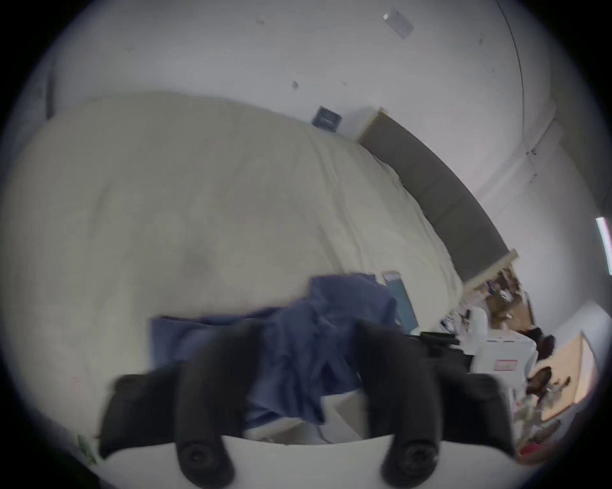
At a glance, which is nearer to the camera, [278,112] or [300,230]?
[300,230]

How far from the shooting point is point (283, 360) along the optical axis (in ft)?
0.638

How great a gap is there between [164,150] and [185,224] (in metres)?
0.237

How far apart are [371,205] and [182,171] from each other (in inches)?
22.51

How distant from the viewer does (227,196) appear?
1.062ft

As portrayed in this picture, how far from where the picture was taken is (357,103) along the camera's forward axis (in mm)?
958

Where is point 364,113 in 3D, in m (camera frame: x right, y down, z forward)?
(0.420, -0.949, 1.035)

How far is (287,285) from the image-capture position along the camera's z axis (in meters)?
0.290

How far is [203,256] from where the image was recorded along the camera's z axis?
0.799 feet

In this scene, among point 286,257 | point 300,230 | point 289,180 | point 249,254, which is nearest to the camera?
point 249,254

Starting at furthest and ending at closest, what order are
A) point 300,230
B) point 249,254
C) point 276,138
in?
point 276,138 > point 300,230 > point 249,254

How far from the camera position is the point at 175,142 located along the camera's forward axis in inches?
13.00

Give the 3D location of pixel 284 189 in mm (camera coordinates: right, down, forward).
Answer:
(-52, -133, 418)

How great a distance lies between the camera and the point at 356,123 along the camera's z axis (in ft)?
3.612

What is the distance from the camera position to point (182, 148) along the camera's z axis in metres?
0.330

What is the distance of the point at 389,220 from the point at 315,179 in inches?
11.93

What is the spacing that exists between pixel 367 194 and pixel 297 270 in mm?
471

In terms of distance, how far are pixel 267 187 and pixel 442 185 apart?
0.834m

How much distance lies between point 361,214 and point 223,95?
945 mm

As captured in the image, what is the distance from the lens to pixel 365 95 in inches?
35.98

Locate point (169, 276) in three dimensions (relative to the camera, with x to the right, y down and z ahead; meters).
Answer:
(-0.188, 0.043, 0.202)

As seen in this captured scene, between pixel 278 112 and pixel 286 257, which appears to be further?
pixel 278 112

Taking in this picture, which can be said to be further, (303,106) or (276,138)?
(303,106)
